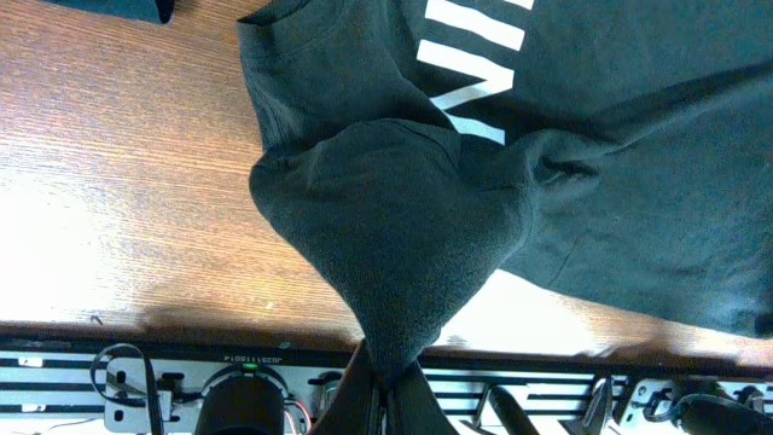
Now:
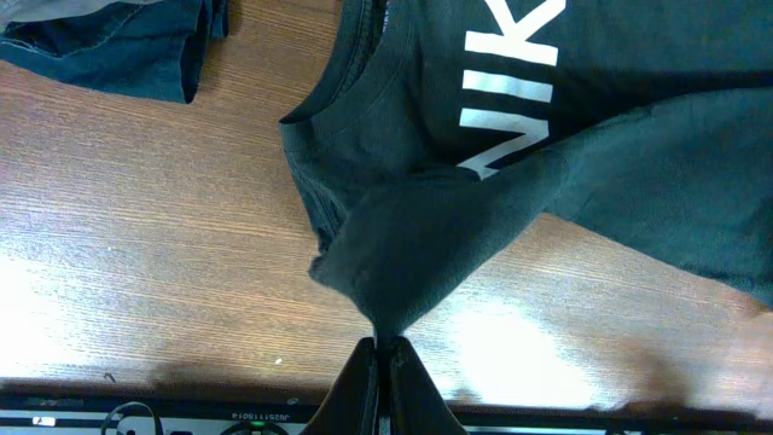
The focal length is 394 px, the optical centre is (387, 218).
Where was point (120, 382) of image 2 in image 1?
[107, 324]
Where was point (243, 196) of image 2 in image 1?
[228, 131]
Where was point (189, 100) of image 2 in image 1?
[164, 21]
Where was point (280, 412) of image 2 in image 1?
[273, 355]
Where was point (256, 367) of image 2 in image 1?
[247, 312]
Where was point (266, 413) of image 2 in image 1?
[258, 356]
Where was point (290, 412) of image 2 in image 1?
[283, 356]
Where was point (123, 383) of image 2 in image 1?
[111, 326]
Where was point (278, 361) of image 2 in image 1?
[269, 306]
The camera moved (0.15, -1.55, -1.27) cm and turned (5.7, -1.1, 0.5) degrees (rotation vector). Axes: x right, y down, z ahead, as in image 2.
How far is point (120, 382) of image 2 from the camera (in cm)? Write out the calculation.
In image 1: (107, 324)
Lens distortion: small
With the camera's turn undone = (107, 324) rotated by (-5.7, 1.1, -0.5) degrees = (110, 368)
Disparity in y = 368 - 382 = -14 px
Pixels from centre = 368 - 218 = 150 px
Depth = (focal length * move down - pixels from centre * move ahead) / disparity = (394 * (-1.55) - 150 * (-1.27)) / (-14) = (-610.7 - (-190.5)) / (-14) = -420.2 / (-14) = 30.0 cm
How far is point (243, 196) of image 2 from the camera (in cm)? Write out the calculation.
In image 1: (228, 131)
Lens distortion: small
With the camera's turn undone = (228, 131) rotated by (-5.7, 1.1, -0.5) degrees = (239, 173)
Disparity in y = 173 - 196 = -23 px
Pixels from centre = 173 - 218 = -45 px
Depth = (focal length * move down - pixels from centre * move ahead) / disparity = (394 * (-1.55) - (-45) * (-1.27)) / (-23) = (-610.7 - 57.15) / (-23) = -667.85 / (-23) = 29.0 cm
